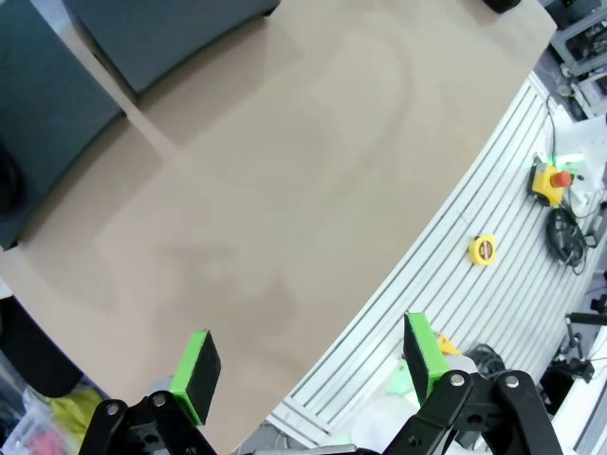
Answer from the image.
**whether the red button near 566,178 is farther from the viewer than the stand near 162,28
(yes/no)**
yes

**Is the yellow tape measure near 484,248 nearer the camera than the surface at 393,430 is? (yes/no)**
no

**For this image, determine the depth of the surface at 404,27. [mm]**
Estimated at 483 millimeters.

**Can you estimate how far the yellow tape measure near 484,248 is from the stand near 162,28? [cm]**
The distance is about 67 centimeters.

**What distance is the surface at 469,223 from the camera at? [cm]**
It's 65 centimeters away.

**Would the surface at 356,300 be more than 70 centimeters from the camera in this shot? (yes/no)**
no

